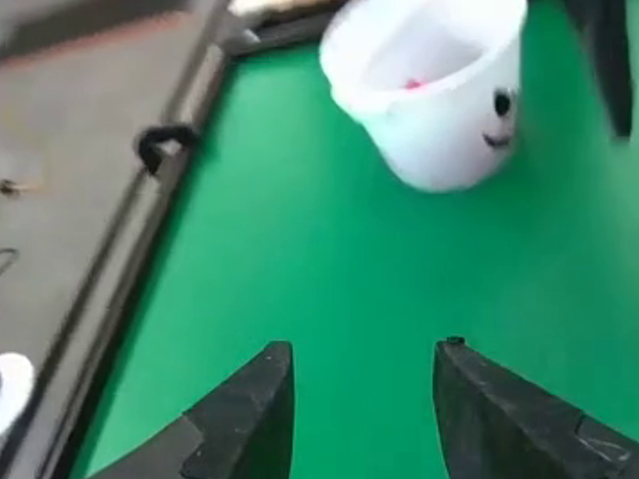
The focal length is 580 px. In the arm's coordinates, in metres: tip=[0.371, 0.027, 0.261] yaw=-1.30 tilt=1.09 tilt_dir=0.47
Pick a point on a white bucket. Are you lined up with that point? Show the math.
White bucket: pixel (420, 40)
Spot straight below the gripper: below the picture
Error right in the picture ≈ 0.019 m
Error up in the picture ≈ 0.391 m
Picture right, in the arm's axes = (cos(yaw), sin(yaw)) = (cos(-1.30), sin(-1.30)) = (0.267, -0.964)
Picture up, in the arm's axes = (-sin(yaw), cos(yaw)) = (0.964, 0.267)
Move = error right · picture right + error up · picture up = 0.019 · (0.267, -0.964) + 0.391 · (0.964, 0.267) = (0.382, 0.086) m
Goal = tip + move = (0.371, 0.027) + (0.382, 0.086) = (0.753, 0.113) m
Distance to move = √(0.382² + 0.086²) = 0.392 m
Lined up (within 0.02 m)? 0.392 ≥ 0.02, so no
